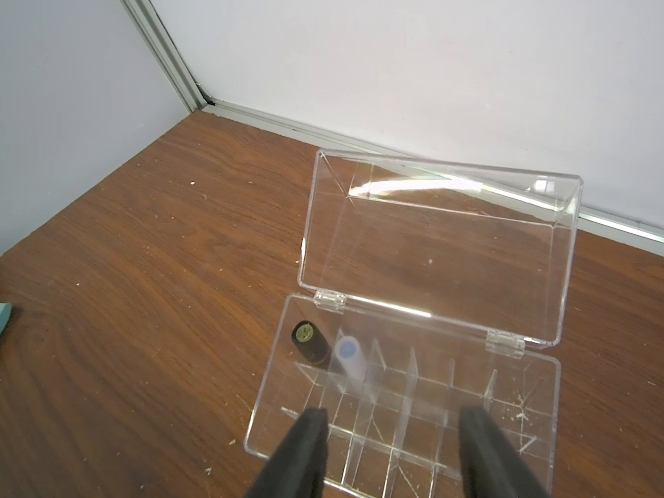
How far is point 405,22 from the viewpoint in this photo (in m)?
0.325

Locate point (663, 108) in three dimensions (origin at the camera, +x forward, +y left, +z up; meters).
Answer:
(0.235, -0.276, 0.109)

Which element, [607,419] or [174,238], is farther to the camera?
[174,238]

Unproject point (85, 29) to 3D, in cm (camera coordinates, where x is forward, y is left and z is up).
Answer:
(53.3, 36.0, 30.5)

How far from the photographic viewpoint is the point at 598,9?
22.2 centimetres

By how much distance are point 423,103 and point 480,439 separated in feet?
1.227

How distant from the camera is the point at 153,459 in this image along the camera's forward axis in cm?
31.6

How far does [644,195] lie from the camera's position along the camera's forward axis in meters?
0.291

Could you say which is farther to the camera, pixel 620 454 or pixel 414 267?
pixel 414 267

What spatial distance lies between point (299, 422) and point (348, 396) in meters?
0.222

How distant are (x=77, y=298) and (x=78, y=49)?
13.73 inches

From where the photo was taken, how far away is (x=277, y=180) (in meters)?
0.508

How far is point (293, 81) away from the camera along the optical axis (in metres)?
0.493

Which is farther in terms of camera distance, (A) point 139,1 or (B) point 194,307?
(A) point 139,1

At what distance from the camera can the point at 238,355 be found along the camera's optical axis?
353 mm

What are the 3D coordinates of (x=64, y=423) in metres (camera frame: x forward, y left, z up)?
(0.360, 0.250, -0.153)

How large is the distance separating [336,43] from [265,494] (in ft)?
1.413

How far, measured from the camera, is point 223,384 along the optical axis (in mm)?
339

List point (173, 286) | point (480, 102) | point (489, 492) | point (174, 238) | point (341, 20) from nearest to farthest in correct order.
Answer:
point (489, 492) → point (480, 102) → point (341, 20) → point (173, 286) → point (174, 238)

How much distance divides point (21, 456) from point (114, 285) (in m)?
0.171

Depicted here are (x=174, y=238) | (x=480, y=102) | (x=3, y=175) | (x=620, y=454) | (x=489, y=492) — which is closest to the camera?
(x=489, y=492)

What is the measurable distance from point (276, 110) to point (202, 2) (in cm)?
16.5

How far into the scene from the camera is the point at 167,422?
332 mm
